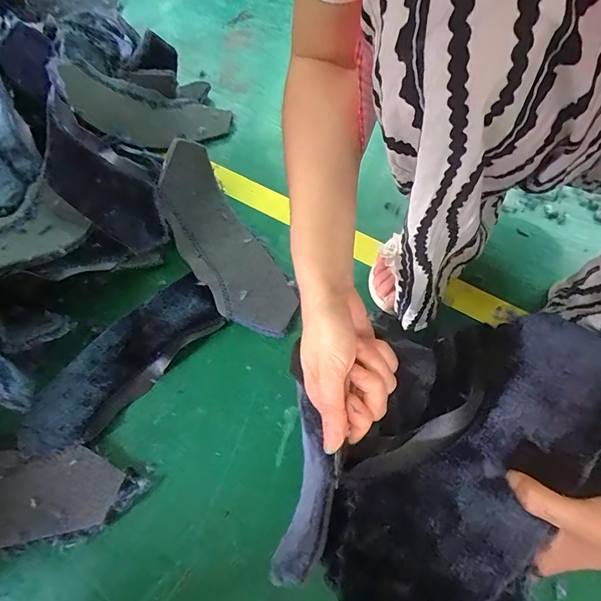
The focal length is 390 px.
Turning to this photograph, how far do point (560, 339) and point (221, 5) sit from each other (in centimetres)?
105.1

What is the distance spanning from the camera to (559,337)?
33.5cm

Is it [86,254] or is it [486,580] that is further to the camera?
[86,254]

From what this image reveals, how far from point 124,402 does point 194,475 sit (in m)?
0.124

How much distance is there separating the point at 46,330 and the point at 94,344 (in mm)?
62

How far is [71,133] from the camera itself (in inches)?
20.60

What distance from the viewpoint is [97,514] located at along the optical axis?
41.3cm

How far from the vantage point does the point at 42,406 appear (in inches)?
18.13

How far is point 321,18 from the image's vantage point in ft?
1.050

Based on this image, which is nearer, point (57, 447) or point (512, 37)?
point (512, 37)

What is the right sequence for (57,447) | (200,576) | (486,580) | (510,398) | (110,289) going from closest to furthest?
(486,580), (510,398), (200,576), (57,447), (110,289)

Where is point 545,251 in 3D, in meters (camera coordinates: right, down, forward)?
(0.371, -0.074, 0.595)

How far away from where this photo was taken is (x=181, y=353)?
19.72 inches

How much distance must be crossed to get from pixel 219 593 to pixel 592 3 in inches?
20.42

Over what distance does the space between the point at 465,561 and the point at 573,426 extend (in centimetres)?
12.5

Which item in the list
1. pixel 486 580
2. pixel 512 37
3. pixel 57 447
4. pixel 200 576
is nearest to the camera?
pixel 512 37

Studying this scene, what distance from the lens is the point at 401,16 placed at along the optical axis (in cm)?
19.4

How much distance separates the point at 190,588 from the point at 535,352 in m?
0.395

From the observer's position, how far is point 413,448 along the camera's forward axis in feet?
0.958

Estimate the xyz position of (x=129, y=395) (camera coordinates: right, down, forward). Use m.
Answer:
(-0.209, 0.116, 0.480)

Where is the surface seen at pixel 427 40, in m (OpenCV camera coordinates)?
(0.061, -0.125, 0.189)

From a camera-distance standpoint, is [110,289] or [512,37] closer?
[512,37]

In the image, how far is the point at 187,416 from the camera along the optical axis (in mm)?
473
